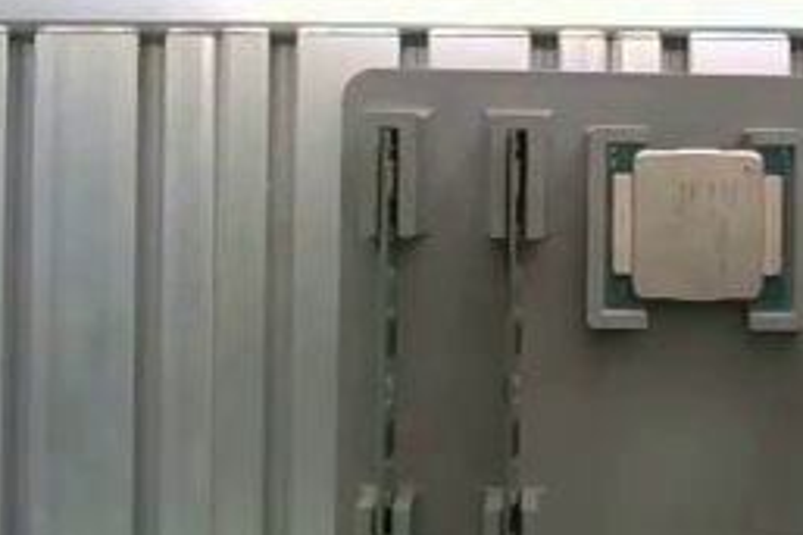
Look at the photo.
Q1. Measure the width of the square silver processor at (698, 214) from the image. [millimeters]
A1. 48mm

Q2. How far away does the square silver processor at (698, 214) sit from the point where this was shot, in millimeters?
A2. 356mm

